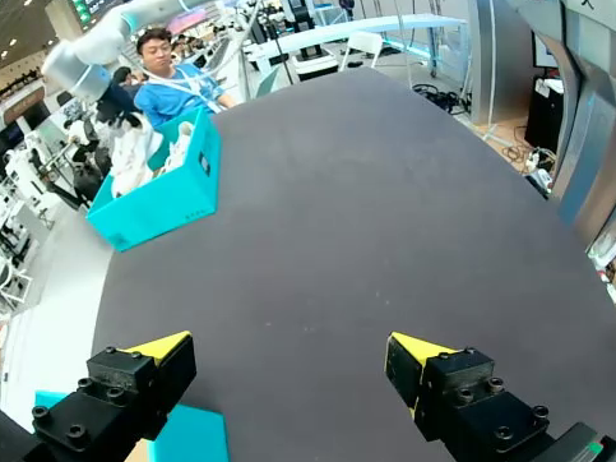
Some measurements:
Seen from the camera, which is farther off, the spot at (458, 155) or the spot at (336, 148)? Tell me briefly.
I'd go with the spot at (336, 148).
In the actual world, the spot at (313, 322) is how far from the spot at (413, 396), in cm? Tell me briefly.
Straight line: 28.8 centimetres.
How far from the camera would you say the spot at (389, 114) is, in cm? Tell me briefly.
It's 67.0 centimetres away.
depth of the spot at (148, 96)
Measure in cm. Tell me briefly.
About 112.9 centimetres.
Tell me if the spot at (112, 109) is nearer to the camera than 20 centimetres. Return a boolean.
False
Need depth of the spot at (413, 396) from the camera. Measure in cm. Tell me briefly.
Around 8.0 centimetres.
Taking depth into account, what's the distance between the spot at (112, 109) and the spot at (458, 155), in cm? Tell me briefly.
Looks like 83.9 centimetres.
